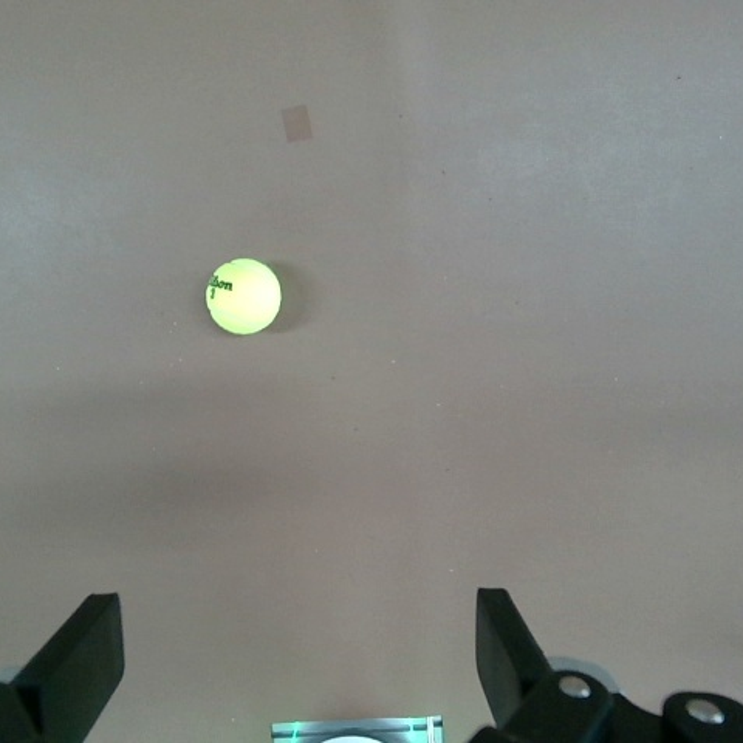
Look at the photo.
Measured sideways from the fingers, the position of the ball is 74 mm to the left.
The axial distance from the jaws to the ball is 373 mm.
